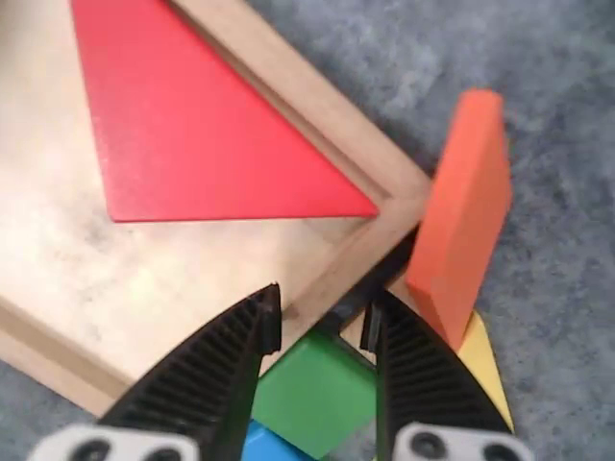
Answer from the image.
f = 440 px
What depth does the camera see pixel (294, 157) at (millimeters)?
roughly 106 millimetres
For this image, determine the depth of the square wooden tray at pixel (317, 101). Answer in millimeters.
roughly 101 millimetres
Distance of pixel (150, 140) from camera < 40 millimetres? Yes or no?
no
